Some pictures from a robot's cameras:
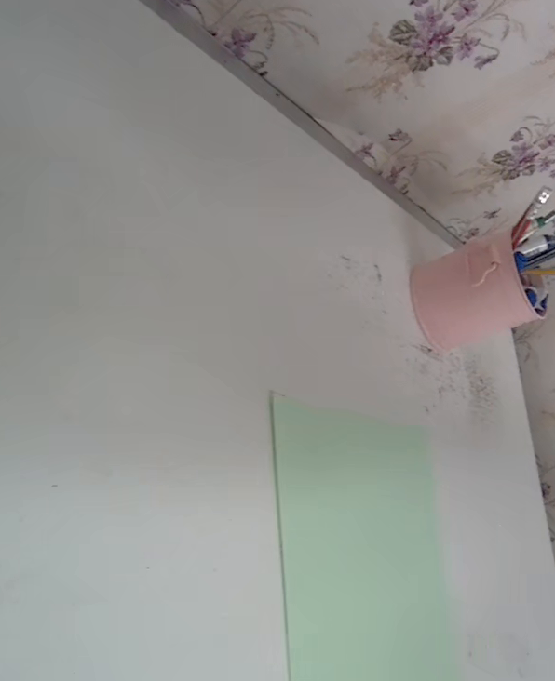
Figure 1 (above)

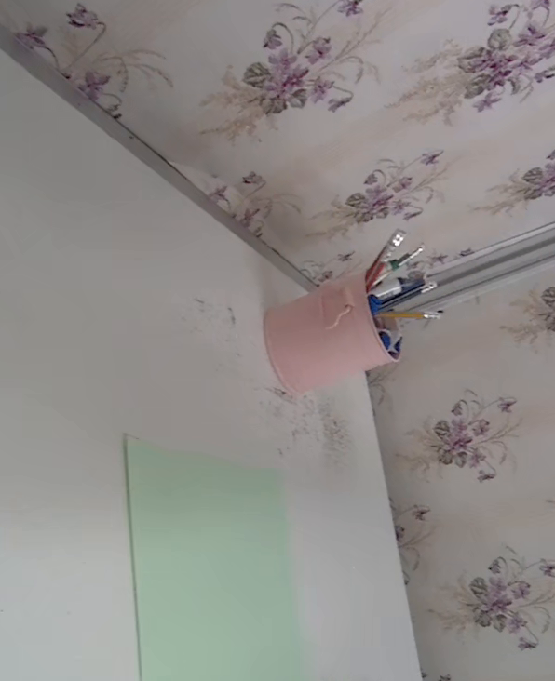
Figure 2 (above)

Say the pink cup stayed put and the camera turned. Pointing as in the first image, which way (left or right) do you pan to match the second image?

Right.

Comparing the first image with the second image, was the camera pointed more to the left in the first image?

Yes.

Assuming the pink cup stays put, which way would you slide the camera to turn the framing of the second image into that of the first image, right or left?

Left.

